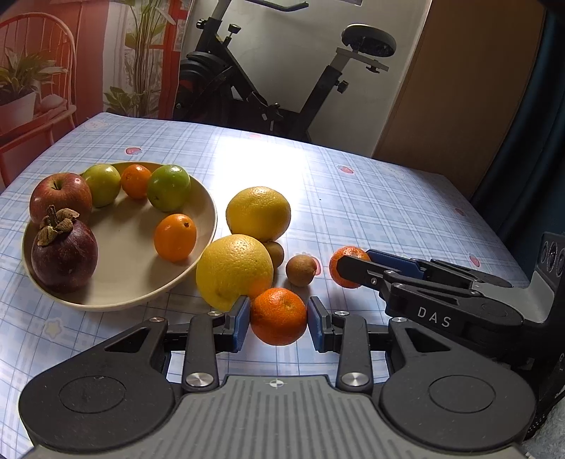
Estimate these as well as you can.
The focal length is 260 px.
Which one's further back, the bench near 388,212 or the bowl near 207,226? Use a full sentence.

Between the bench near 388,212 and the bowl near 207,226, the more distant from the lens is the bench.

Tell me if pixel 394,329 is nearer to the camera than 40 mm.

Nope

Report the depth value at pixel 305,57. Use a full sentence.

The distance from the camera to pixel 305,57 is 1041 mm.

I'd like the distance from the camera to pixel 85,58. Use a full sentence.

Pixel 85,58 lies at roughly 491 mm from the camera.

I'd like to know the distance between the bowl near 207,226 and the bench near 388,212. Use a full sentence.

The straight-line distance between the bowl near 207,226 and the bench near 388,212 is 267 mm.

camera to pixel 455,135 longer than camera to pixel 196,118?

Nope

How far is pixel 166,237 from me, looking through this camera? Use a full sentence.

Looking through the camera, pixel 166,237 is about 189 mm away.

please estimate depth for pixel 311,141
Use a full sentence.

Pixel 311,141 appears at a camera distance of 1054 mm.

